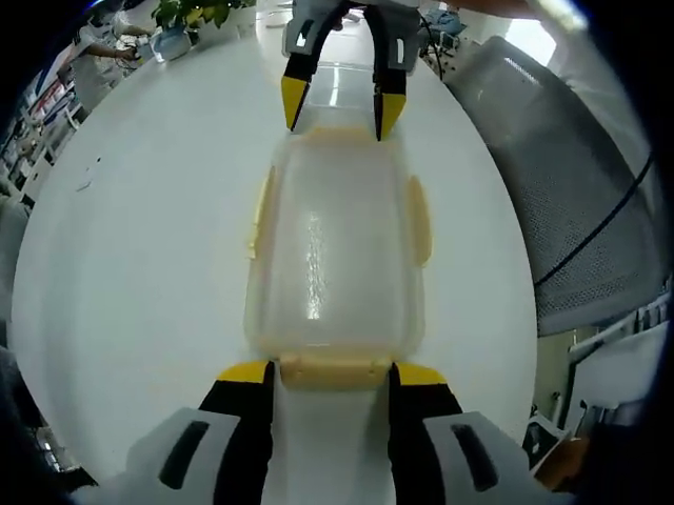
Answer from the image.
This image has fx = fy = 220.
1. Could you estimate how far point (x=193, y=229) is from the camera? Tell me briefly.
Its depth is about 15 centimeters.
2. Quick one: depth of point (x=506, y=311)? Tell me briefly.
Point (x=506, y=311) sits about 14 centimeters away.
3. Which one is closer to the lens, point (x=322, y=117) or point (x=211, y=317), in this image? Tell me briefly.
Point (x=211, y=317).
4. So how far is point (x=322, y=117) from point (x=393, y=283)? Tell me briefly.
Roughly 18 centimeters in a straight line.
5. Depth of point (x=522, y=295) from the viewer? Tell me briefly.
15 centimeters from the camera.
